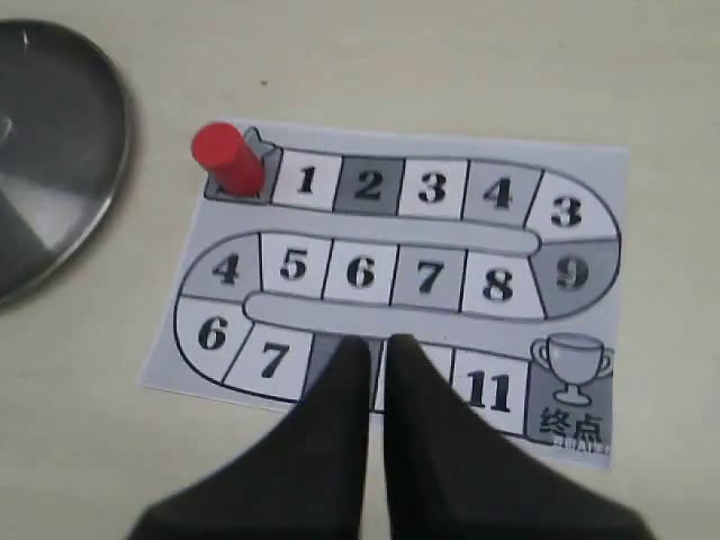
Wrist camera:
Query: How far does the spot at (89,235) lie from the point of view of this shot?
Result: 0.41 m.
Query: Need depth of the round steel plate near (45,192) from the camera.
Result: 0.43 m.
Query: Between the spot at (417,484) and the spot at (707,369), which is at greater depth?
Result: The spot at (707,369).
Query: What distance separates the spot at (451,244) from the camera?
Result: 0.38 m.
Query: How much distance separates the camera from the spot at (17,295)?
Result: 0.40 m.
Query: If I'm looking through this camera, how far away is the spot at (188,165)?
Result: 0.43 m.
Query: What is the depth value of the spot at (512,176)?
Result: 0.39 m.
